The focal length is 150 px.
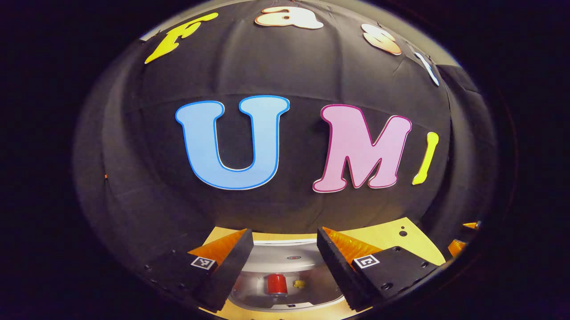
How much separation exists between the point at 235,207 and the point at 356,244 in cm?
47.5

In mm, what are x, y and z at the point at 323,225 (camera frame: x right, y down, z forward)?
(172, 310, 572)

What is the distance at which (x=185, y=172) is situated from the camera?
1.338ft

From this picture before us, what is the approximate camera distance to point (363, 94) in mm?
336

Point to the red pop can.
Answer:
(276,284)

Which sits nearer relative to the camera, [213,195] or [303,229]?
[213,195]

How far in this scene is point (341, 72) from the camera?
31.1 cm

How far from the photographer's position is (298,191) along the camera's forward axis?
18.48 inches

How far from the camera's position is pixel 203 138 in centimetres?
35.5

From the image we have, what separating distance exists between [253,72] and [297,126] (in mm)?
215

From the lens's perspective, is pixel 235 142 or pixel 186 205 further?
pixel 186 205

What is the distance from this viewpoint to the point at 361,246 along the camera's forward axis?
0.088 m

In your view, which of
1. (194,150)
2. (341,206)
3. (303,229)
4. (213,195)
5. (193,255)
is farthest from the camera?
(303,229)

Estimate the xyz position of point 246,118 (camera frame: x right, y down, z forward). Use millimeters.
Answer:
(-104, -138, 351)

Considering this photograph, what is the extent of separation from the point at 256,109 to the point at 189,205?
1.678 feet

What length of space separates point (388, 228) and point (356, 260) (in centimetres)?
82.8

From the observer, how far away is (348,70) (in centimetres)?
30.6

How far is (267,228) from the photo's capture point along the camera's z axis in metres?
0.567
